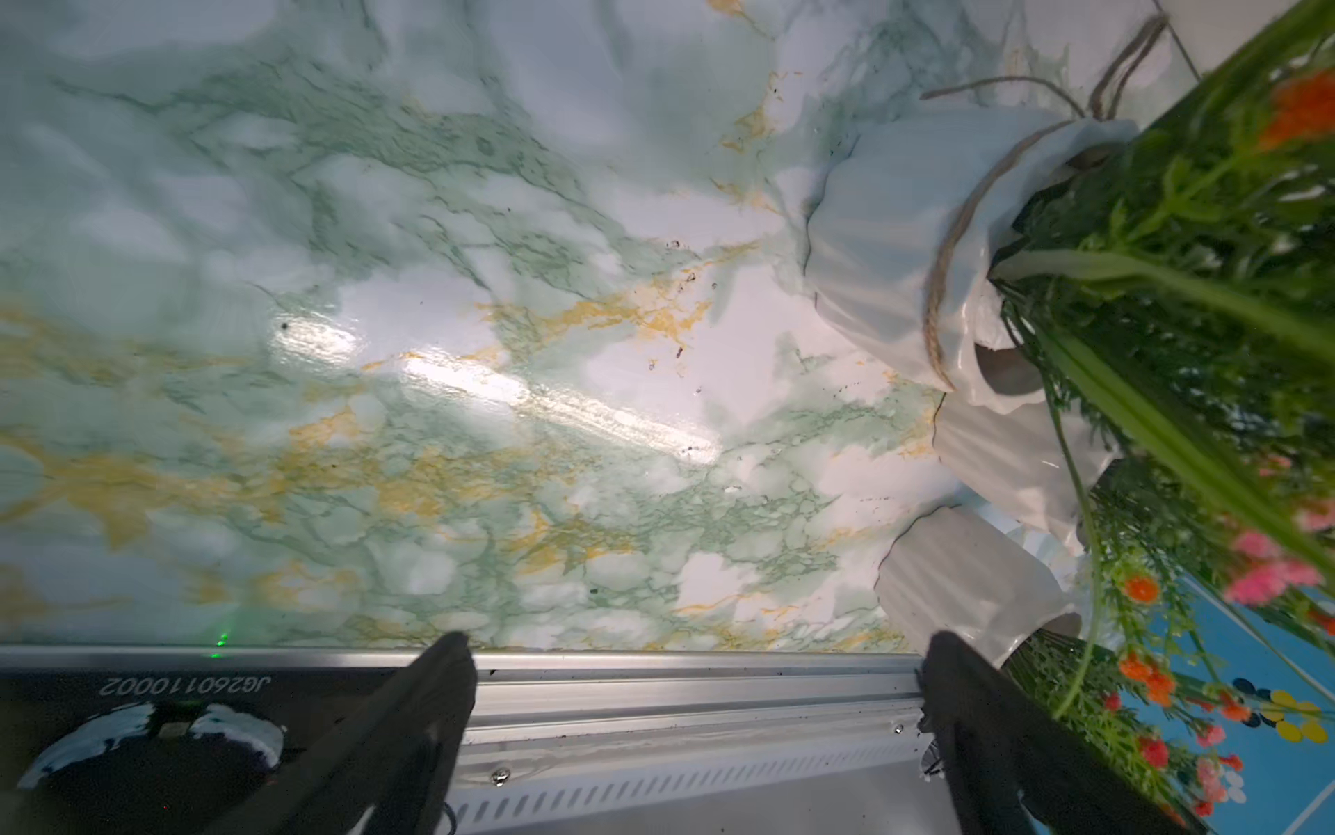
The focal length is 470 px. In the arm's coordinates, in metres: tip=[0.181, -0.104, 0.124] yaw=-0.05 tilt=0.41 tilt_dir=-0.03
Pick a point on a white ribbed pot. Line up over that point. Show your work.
White ribbed pot: pixel (998, 450)
Spot straight below the gripper: (577, 404)
Error right in the image ≈ 0.206 m
Error up in the image ≈ -0.049 m
Image right, in the arm's axes = (cos(yaw), sin(yaw)) = (cos(-0.05), sin(-0.05)) = (0.999, -0.050)
Image up, in the arm's axes = (-sin(yaw), cos(yaw)) = (0.050, 0.999)
Move = error right · image right + error up · image up = 0.206 · (0.999, -0.050) + (-0.049) · (0.050, 0.999) = (0.203, -0.059) m
New position = tip + move = (0.181, -0.104) + (0.203, -0.059) = (0.384, -0.163) m
Length of the move = √(0.203² + (-0.059)²) = 0.211 m
Lined up before the move (within 0.02 m)? 0.211 ≥ 0.02, so no
